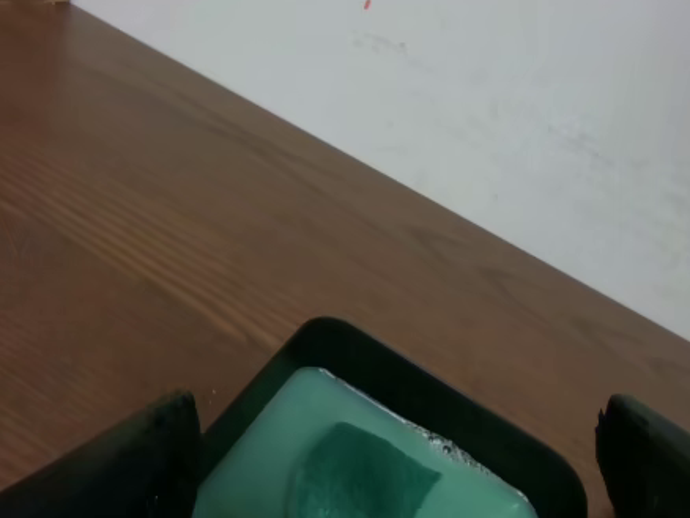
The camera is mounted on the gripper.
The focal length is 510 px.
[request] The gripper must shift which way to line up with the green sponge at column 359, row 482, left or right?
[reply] Left
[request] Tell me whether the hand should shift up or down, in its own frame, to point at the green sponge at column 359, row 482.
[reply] Down
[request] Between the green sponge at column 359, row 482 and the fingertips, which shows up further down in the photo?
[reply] The green sponge at column 359, row 482
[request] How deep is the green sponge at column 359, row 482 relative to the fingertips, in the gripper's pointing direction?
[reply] 94 mm
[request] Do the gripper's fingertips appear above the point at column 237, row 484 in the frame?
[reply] Yes
